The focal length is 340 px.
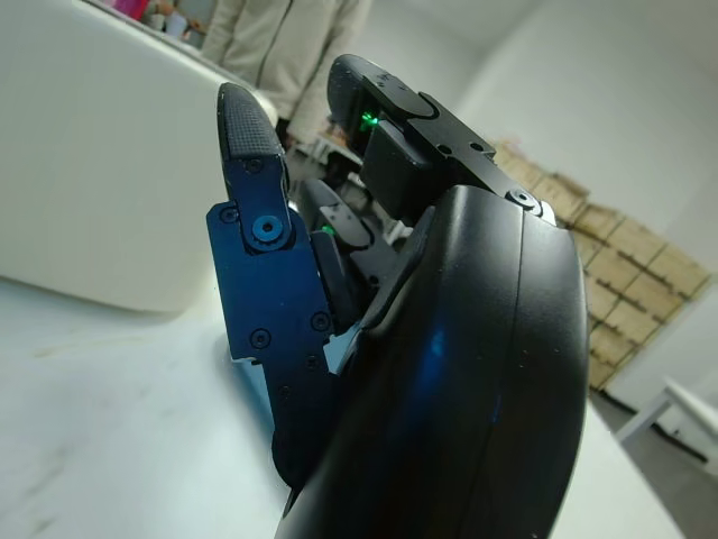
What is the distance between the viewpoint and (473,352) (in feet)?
0.180

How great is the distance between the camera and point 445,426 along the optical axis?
0.168 ft

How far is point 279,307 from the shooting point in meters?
0.075

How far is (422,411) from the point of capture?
2.06 inches

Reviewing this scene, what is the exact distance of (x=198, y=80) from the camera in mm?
190

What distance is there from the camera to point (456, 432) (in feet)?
0.168

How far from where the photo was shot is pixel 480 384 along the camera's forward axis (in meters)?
0.053

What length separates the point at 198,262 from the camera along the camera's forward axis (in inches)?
10.06

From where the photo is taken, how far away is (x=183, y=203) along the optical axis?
0.753ft
